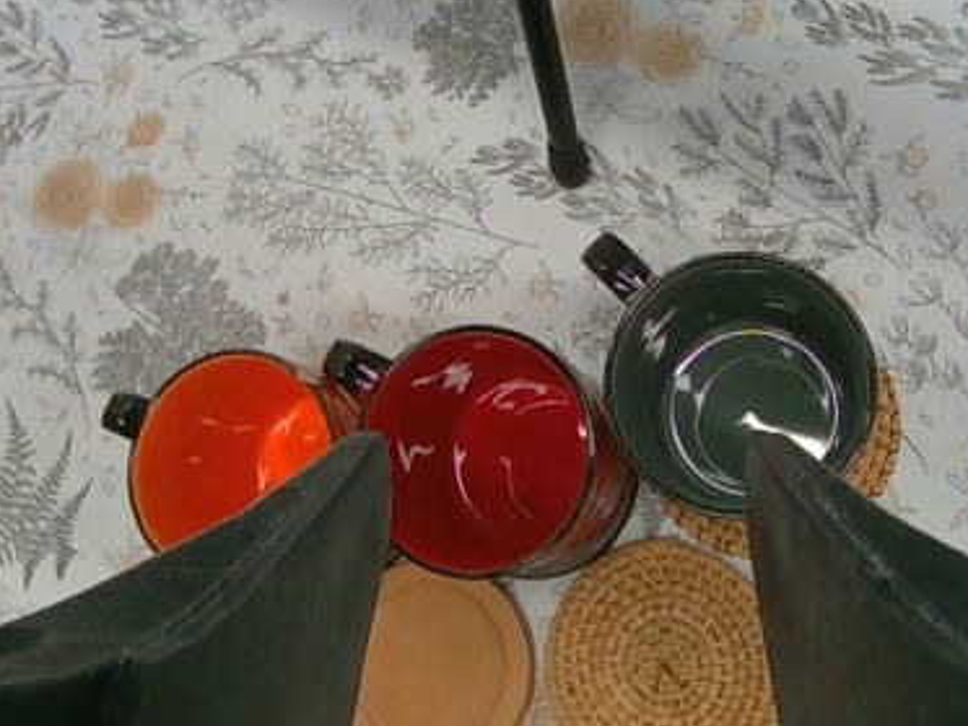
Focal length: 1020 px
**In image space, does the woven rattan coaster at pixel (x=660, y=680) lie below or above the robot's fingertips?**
Below.

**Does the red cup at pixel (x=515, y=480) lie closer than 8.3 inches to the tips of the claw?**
No.

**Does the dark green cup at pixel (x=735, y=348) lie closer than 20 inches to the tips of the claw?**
Yes.

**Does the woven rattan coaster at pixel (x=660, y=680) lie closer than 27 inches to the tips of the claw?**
Yes.

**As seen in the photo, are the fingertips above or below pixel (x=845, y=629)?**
Above.

